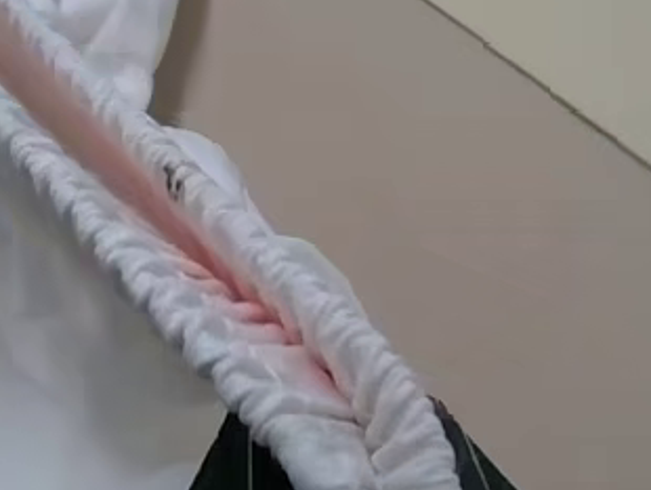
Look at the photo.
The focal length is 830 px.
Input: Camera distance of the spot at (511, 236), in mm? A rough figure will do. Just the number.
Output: 263
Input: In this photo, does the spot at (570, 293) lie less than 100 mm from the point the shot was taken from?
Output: no
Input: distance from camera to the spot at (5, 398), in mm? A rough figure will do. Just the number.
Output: 194
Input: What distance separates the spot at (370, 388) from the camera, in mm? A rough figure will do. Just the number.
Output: 68
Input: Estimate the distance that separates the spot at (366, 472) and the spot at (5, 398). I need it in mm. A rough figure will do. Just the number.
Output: 154
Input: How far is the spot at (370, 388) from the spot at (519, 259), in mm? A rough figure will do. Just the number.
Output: 196
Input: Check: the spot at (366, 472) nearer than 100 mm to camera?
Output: yes
